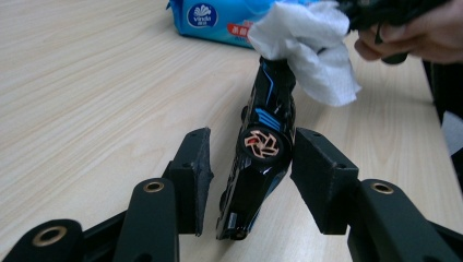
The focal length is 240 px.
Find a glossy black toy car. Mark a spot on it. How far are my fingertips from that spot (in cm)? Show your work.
Where the fingertips would meet: pixel (251, 146), depth ~ 11.4 cm
Glossy black toy car: pixel (262, 158), depth ~ 8.8 cm
Forward = object depth - fingertip depth = 8.8 - 11.4 = -2.6 cm
Right of the fingertips ~ 0.2 cm
Down from the fingertips ~ 0.3 cm
Straight-line distance = sqrt(forward**2 + right**2 + down**2) = sqrt((-2.6)**2 + 0.2**2 + 0.3**2) = 2.6 cm
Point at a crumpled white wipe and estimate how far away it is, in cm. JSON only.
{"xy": [311, 46], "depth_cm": 15.4}
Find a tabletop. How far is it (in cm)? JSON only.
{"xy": [98, 98], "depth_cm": 20.3}
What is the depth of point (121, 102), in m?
0.20
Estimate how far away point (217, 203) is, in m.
0.16
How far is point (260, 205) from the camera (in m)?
0.10
